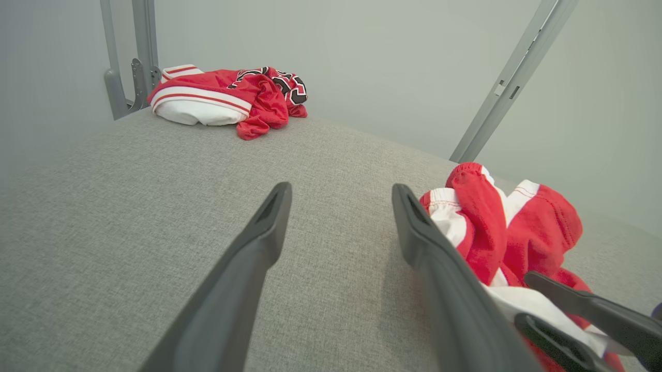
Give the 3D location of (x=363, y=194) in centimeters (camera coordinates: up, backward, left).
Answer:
(-2.0, -29.5, -4.0)

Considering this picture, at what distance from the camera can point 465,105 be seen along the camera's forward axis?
0.681m

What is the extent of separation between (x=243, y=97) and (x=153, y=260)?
0.785ft

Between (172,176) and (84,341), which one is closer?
(84,341)

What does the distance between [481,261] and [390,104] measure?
617 mm

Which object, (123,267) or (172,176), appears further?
(172,176)

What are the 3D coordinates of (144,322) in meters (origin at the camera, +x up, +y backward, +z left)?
(-0.092, -0.153, 0.118)

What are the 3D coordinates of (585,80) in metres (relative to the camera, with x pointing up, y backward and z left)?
(0.243, -0.597, -0.643)

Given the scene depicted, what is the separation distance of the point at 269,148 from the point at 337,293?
20.3 cm

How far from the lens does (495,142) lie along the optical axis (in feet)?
2.379

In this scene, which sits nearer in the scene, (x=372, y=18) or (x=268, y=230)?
(x=268, y=230)

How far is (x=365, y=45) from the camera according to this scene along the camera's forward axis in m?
0.650

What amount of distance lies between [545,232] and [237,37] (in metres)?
0.796

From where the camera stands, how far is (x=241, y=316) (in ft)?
0.203

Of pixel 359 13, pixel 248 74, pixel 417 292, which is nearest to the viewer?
pixel 417 292

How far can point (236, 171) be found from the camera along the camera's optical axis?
0.275 m

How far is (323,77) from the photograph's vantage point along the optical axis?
2.339 ft

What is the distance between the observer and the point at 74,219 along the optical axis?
19.0cm

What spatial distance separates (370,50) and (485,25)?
0.909 ft

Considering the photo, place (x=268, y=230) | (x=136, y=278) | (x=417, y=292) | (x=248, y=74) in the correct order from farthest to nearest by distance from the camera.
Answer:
1. (x=248, y=74)
2. (x=417, y=292)
3. (x=136, y=278)
4. (x=268, y=230)

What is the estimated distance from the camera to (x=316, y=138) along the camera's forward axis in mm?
382

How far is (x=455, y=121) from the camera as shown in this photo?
2.324ft

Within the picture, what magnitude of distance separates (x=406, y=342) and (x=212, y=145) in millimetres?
284
